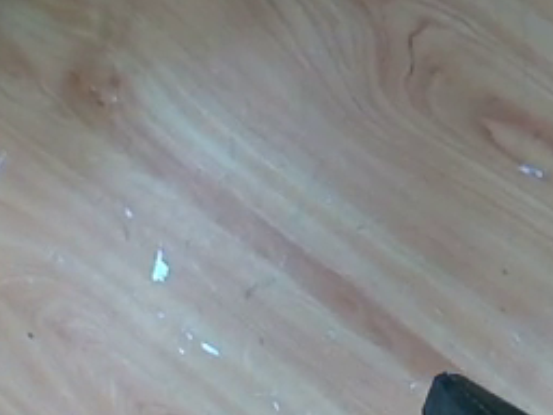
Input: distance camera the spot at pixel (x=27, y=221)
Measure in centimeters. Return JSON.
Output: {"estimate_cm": 38.5}
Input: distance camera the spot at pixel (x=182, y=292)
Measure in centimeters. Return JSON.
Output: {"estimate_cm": 37.0}
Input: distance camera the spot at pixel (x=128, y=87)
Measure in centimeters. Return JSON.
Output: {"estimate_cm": 37.3}
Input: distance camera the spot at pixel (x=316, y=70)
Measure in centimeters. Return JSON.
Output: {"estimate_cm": 35.6}
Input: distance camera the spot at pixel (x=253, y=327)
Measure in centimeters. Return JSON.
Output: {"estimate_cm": 36.4}
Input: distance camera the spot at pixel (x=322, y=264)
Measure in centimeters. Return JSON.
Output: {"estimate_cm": 35.7}
